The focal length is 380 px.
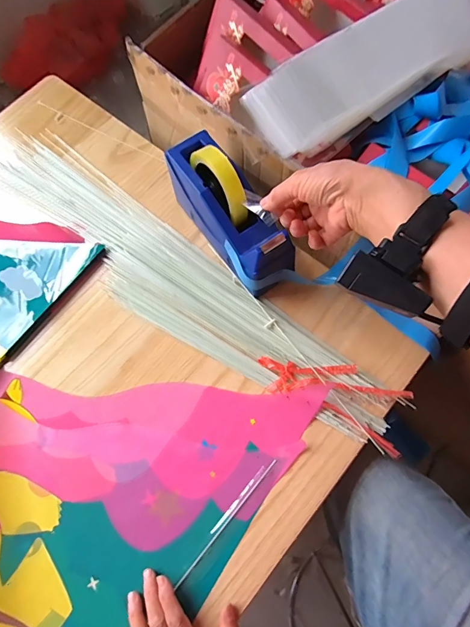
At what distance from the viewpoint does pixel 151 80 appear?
58.7 cm

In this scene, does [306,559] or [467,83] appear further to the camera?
[306,559]

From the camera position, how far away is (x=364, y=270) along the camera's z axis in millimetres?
287

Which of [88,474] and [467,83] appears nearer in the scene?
[88,474]

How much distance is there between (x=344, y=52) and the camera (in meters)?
0.490

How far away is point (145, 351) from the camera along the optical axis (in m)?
0.511

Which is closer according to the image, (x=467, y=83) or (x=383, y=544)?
(x=383, y=544)

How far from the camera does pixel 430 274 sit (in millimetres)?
286

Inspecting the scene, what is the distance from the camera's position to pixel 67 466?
46.2 cm

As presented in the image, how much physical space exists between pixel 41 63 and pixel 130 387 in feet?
4.115

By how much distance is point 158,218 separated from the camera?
22.78 inches

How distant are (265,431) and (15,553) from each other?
0.316 metres

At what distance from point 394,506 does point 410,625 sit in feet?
0.388

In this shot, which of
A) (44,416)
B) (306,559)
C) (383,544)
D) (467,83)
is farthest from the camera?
(306,559)

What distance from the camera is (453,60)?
1.747 feet

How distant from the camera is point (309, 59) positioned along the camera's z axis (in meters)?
0.481

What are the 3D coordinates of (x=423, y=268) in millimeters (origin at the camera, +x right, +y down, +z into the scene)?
(146, -34, 289)

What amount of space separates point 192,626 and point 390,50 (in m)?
0.725

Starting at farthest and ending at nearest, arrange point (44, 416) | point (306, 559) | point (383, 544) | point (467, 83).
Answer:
point (306, 559)
point (467, 83)
point (44, 416)
point (383, 544)

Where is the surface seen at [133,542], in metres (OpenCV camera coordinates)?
(-0.118, 0.267, 0.426)

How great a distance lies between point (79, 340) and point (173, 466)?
21.2 centimetres

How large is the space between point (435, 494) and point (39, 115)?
82.7cm

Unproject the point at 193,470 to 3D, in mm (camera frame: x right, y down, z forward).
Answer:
(-50, 191, 448)
